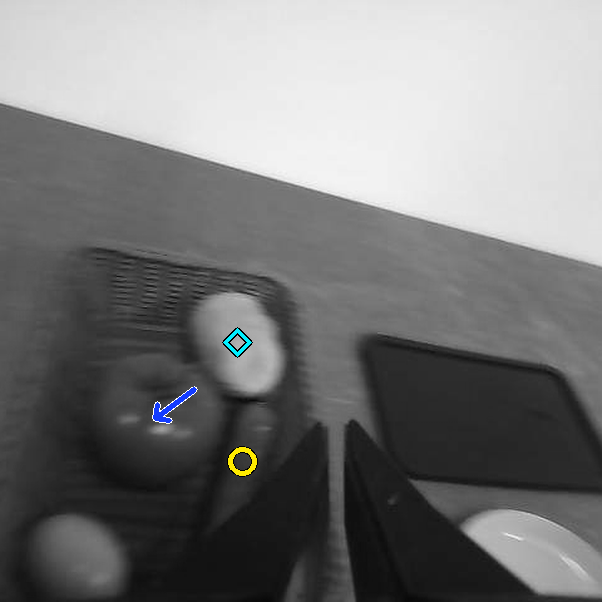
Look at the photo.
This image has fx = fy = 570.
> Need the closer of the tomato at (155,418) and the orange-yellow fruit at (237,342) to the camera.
the tomato
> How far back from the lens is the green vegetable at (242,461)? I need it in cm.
38.4 cm
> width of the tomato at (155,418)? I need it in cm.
8.1 cm
